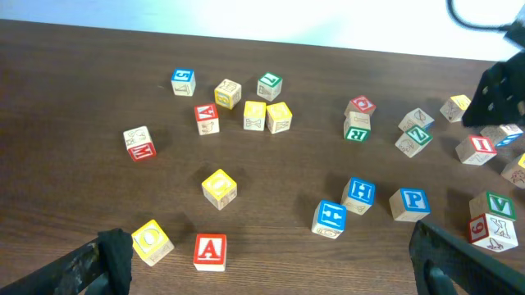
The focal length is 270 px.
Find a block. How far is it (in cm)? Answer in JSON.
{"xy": [152, 244], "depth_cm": 26.8}
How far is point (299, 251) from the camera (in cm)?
30.4
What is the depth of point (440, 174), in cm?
38.1
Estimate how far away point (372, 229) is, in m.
0.325
